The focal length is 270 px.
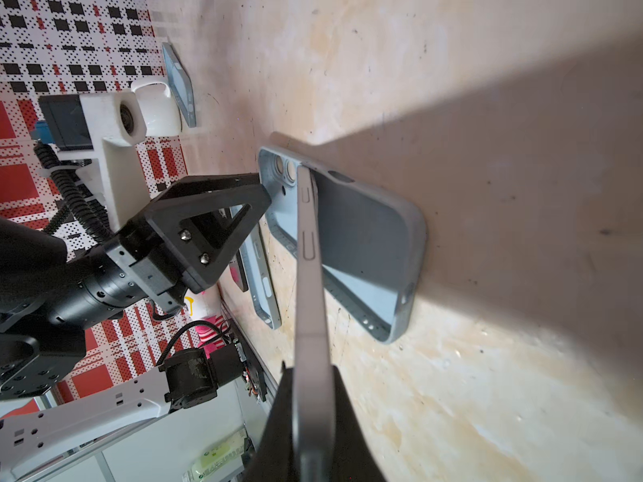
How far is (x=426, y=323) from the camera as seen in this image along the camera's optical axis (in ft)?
0.414

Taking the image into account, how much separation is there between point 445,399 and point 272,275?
20.2 centimetres

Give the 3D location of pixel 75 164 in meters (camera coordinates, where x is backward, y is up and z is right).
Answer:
(-0.183, 0.051, -0.175)

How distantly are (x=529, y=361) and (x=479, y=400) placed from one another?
0.104 ft

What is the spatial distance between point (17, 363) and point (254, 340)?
0.980ft

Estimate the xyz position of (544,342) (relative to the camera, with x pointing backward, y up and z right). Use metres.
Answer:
(-0.087, -0.029, 0.069)

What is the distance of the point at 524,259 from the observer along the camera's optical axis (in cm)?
8.5

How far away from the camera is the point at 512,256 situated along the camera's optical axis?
88 millimetres

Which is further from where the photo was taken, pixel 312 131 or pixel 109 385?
pixel 109 385

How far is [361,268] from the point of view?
0.479 ft

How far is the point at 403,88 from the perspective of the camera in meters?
0.104

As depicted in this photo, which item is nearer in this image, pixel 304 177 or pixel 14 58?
pixel 304 177

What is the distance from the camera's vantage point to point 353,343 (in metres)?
0.186

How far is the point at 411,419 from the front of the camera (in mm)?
155

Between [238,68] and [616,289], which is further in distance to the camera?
[238,68]

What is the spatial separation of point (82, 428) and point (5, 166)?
1.729 feet

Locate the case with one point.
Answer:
(371,233)

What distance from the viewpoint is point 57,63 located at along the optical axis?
0.541 meters
